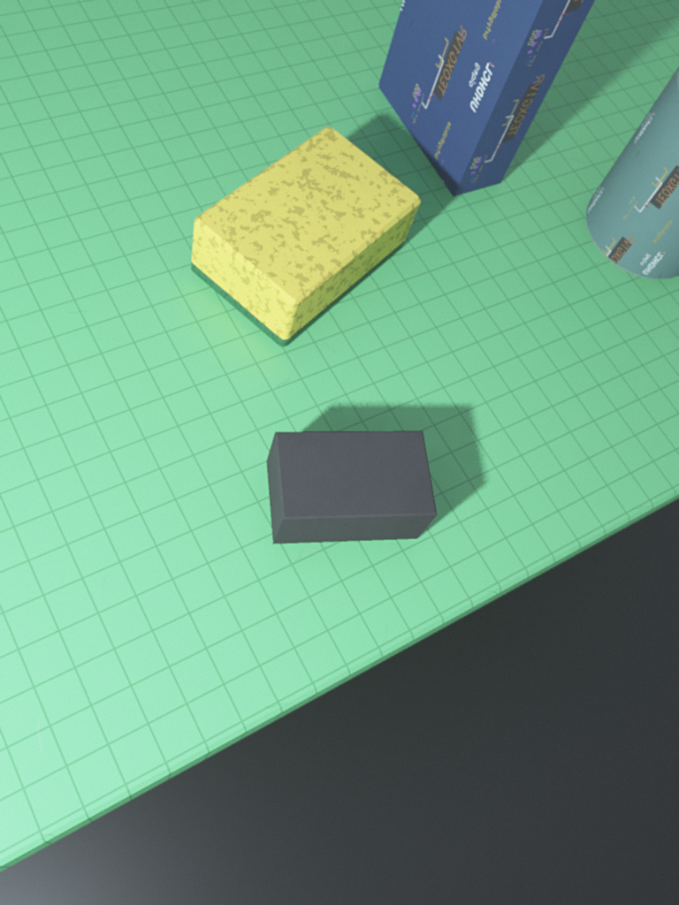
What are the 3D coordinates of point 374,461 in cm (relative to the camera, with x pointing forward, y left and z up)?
(37.5, -1.6, -0.4)

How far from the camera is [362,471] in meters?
0.371

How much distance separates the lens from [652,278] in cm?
50.0

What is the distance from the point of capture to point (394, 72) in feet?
1.671

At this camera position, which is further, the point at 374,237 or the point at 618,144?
the point at 618,144

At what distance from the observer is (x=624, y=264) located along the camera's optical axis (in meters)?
0.496

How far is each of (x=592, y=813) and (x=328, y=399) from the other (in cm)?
82.3

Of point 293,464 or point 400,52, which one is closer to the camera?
point 293,464

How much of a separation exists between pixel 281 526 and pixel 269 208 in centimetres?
16.4

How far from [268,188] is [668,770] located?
37.56 inches

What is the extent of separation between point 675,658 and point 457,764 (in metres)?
0.349

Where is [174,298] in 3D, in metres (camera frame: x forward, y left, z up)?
(0.430, 0.085, 0.079)

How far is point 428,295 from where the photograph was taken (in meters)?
0.465

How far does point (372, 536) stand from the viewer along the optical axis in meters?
0.387

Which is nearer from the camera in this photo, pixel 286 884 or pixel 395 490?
pixel 395 490

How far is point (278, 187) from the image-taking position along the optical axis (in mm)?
425

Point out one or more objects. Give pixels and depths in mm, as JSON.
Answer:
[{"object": "box", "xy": [348, 486], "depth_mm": 367}]

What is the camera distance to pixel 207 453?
0.396m
